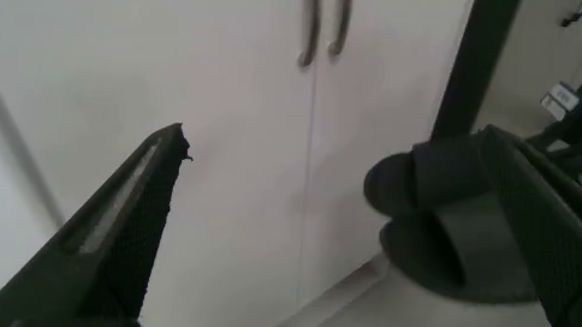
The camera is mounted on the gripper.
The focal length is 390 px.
1. Determine whether the spot at pixel [331, 303] is positioned at a distance of less than 50 inches from the camera. Answer yes or no.
Yes.
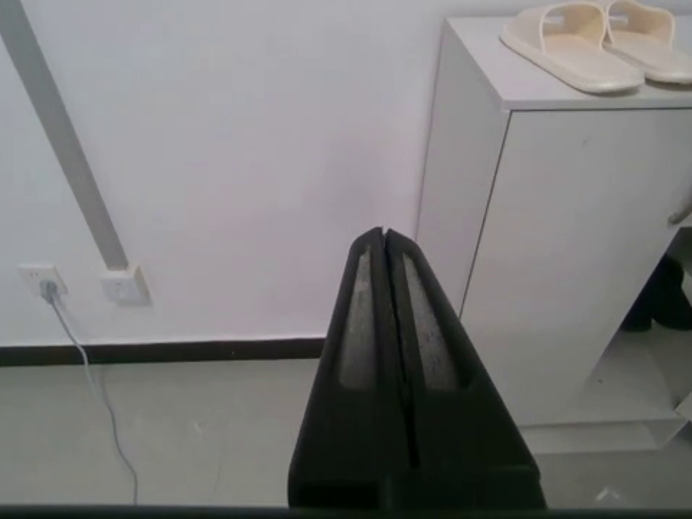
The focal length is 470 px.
2. Determine whether the spot at pixel [13, 131] is positioned at a distance of less than 10 inches from the camera. Answer yes or no.
No.
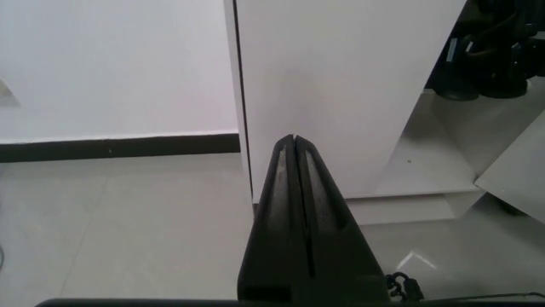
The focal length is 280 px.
3. Determine whether the spot at pixel [48, 182] is positioned at a distance of less than 70 inches from the camera. Answer yes or no.
Yes.
